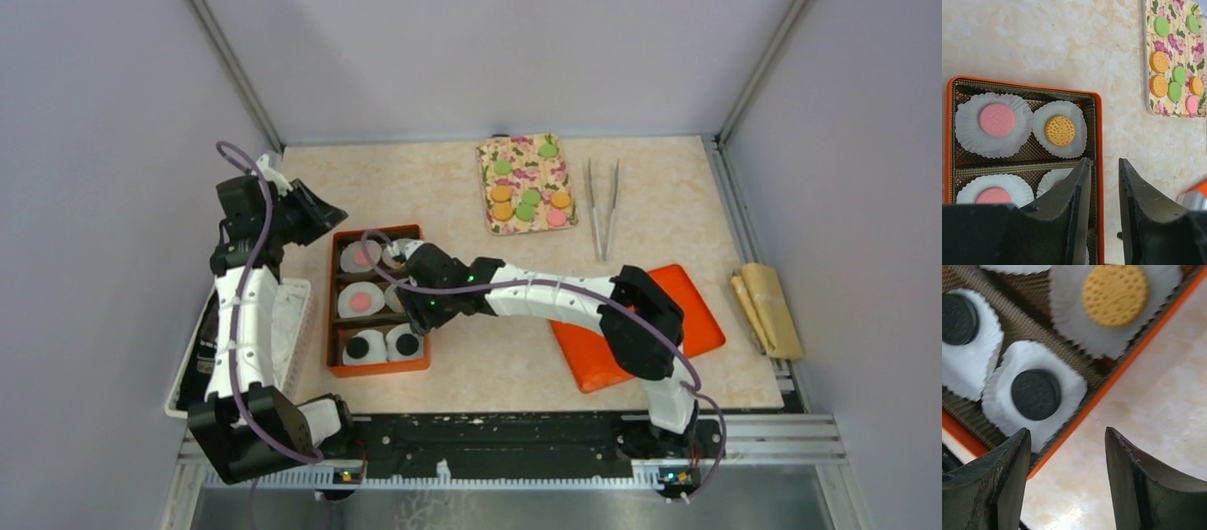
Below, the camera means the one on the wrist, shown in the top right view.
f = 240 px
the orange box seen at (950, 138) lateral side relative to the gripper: Left.
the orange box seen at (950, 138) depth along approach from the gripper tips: 7.4cm.
